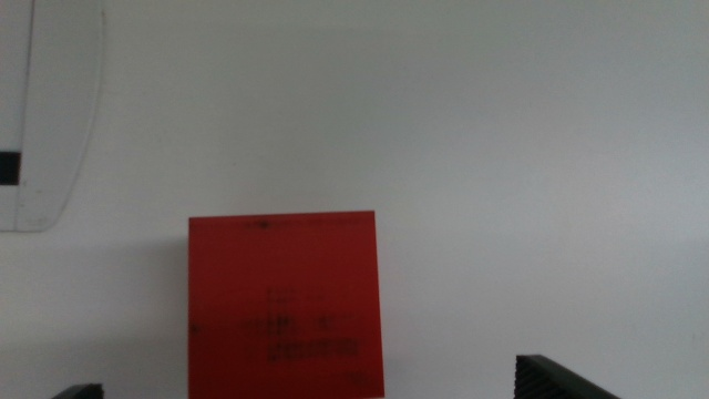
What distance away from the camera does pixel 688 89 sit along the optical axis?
0.607 ft

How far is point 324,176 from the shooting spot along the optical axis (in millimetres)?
178

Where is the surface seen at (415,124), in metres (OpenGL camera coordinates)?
(0.020, 0.028, -0.180)

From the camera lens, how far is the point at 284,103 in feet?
0.58

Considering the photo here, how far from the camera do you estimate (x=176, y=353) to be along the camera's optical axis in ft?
0.57

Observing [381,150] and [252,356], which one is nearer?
[252,356]

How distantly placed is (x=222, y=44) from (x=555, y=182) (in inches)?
5.06

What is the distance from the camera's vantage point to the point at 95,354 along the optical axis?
6.77 inches

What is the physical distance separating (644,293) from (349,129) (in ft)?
0.40

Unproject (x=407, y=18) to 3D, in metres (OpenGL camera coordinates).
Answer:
(0.017, 0.066, -0.181)

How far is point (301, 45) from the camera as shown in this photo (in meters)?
0.18

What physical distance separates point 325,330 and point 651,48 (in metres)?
0.16

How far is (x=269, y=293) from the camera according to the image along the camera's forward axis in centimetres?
13.2

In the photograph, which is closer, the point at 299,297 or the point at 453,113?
the point at 299,297

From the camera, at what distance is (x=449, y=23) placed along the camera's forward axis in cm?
18.1

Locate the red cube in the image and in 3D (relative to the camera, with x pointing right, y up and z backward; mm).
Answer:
(286,304), at (-19, -27, -132)

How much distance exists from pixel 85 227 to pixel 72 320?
0.03 metres
